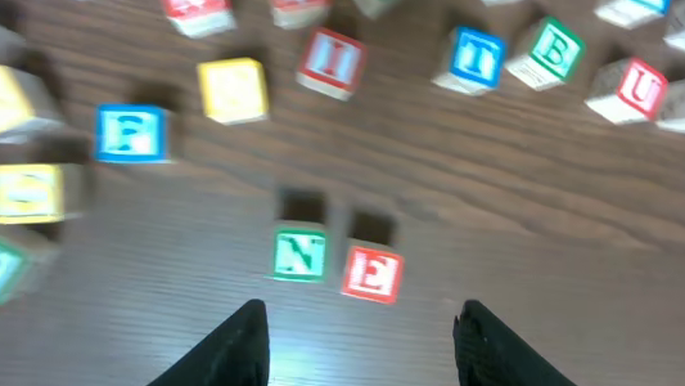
Can you confirm the yellow-topped end cube at (231, 79) lies to the right of the end effector? Write 1 for yes and 0 for no.
0
What distance separates the yellow cube at (0, 106) from the camera? (in cm) Reply in plain English.
20.9 centimetres or so.
What is the forward (approach-axis) distance from the jaw tips to the yellow-topped end cube at (231, 79)? (in cm) Reply in plain English.
Something like 15.8 centimetres.
Which direction, left or right, aligns the end effector with the green-topped cube at (549, 53)? Reply in plain English.
The answer is right.
